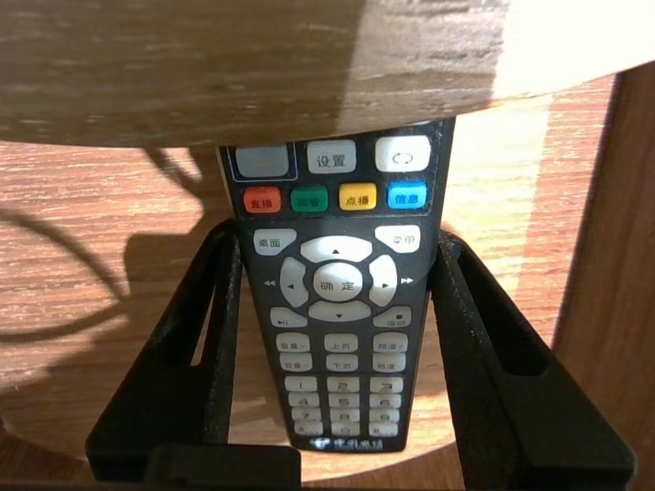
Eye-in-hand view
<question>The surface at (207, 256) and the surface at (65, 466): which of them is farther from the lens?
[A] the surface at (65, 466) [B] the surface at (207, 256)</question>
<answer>A</answer>
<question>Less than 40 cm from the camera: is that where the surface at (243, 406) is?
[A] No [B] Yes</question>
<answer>B</answer>
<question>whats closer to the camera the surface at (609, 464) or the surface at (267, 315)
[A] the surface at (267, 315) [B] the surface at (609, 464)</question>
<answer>B</answer>
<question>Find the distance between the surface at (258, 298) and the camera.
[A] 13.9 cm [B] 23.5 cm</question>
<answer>A</answer>
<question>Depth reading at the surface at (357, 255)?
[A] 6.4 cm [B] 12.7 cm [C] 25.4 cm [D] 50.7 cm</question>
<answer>B</answer>
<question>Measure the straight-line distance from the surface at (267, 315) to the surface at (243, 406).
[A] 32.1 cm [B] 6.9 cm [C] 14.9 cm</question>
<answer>B</answer>
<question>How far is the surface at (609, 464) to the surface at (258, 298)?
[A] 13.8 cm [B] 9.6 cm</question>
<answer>B</answer>
